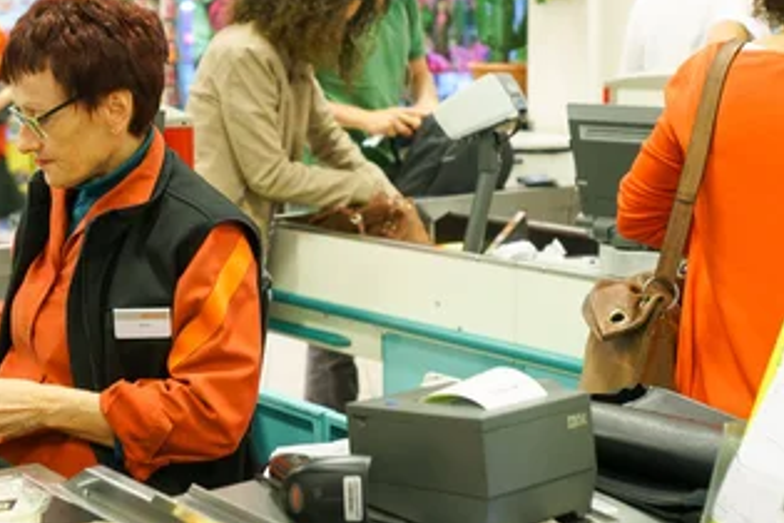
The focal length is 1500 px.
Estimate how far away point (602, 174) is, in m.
3.49
